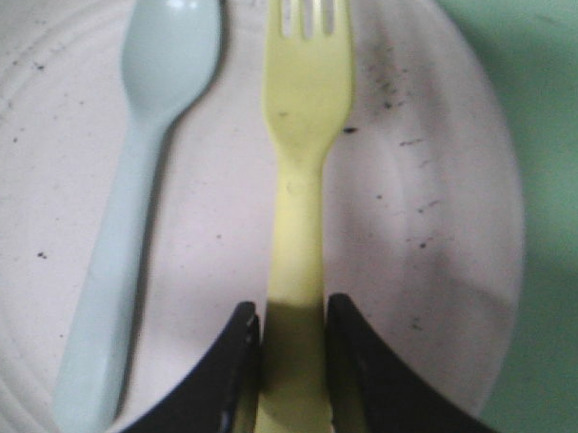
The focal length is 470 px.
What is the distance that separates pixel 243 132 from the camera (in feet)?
0.500

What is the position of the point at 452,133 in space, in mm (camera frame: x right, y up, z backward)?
(52, 26, -148)

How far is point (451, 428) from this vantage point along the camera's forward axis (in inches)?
2.48

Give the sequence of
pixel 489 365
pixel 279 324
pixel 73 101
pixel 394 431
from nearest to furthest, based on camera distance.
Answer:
pixel 394 431 → pixel 279 324 → pixel 489 365 → pixel 73 101

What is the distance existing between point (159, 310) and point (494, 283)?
10.6cm

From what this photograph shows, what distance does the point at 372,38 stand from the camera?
150 millimetres

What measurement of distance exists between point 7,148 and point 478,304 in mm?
163

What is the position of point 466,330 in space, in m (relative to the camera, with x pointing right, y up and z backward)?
(0.053, -0.034, -0.142)

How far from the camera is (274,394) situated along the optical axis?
0.283 feet

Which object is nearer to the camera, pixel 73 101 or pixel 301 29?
pixel 301 29

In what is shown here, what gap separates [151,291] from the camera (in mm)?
155

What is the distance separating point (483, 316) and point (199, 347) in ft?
0.293

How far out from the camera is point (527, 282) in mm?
146

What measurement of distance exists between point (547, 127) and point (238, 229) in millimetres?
102

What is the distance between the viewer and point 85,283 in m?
0.154

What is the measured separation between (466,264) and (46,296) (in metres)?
0.137

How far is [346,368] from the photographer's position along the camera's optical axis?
0.081m

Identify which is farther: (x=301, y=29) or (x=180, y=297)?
(x=180, y=297)

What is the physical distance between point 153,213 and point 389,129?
3.22 inches

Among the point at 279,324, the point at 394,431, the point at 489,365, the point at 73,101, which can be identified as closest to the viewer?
the point at 394,431

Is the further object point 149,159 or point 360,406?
point 149,159

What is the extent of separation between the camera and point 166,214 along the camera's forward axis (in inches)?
6.07

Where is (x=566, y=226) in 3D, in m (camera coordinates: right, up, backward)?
(0.085, -0.003, -0.145)
